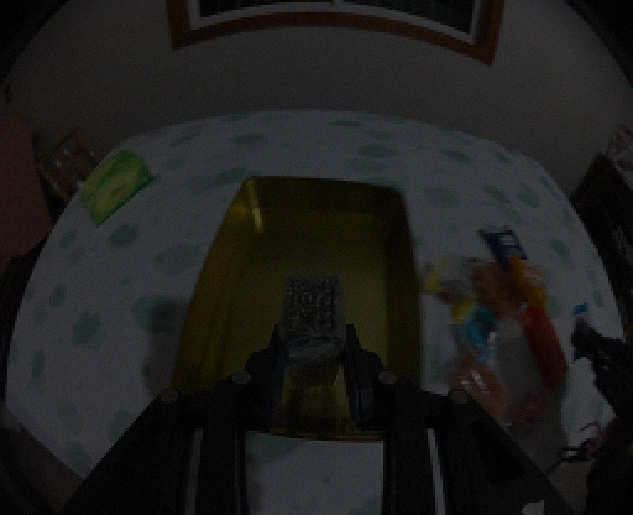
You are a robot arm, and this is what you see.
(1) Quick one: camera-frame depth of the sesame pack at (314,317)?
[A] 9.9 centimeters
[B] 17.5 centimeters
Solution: A
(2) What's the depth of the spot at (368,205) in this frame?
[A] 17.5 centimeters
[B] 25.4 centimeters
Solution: B
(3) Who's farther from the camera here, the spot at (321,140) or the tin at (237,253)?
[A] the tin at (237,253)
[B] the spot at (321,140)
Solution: B
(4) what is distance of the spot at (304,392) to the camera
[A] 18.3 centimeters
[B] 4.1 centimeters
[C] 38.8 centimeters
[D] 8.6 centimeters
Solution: A
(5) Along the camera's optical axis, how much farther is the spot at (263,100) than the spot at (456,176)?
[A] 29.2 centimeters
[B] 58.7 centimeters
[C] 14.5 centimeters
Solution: B
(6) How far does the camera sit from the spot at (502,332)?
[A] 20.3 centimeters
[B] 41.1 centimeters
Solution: A
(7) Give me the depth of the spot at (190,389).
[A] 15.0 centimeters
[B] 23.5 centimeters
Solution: A
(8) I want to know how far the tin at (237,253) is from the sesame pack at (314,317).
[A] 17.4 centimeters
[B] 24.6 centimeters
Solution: A
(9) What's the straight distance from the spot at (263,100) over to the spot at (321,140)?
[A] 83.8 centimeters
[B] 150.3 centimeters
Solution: A
